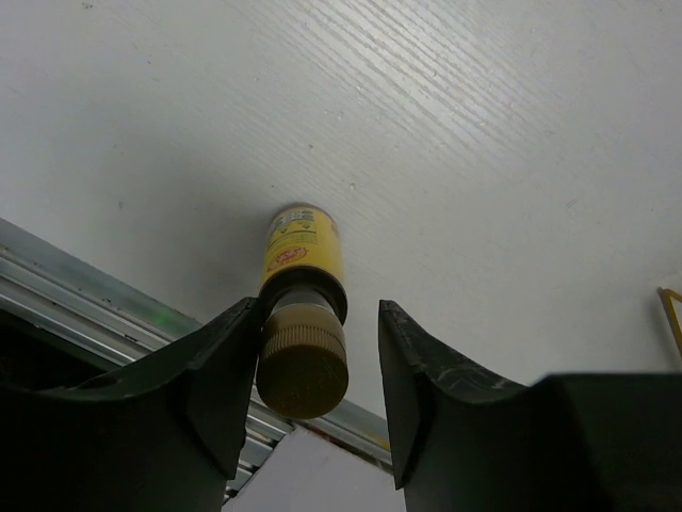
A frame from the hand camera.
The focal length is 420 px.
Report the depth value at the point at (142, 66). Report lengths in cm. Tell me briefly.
That's 22.6 centimeters.

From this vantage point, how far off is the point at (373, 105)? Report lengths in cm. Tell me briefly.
About 24.0 centimeters.

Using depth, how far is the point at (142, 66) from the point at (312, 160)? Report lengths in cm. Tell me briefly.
Around 10.6 centimeters, point to point.

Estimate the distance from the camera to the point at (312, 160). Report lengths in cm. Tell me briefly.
24.9 centimeters or so.

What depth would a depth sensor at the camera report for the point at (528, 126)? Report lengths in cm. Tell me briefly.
The depth is 25.0 centimeters.

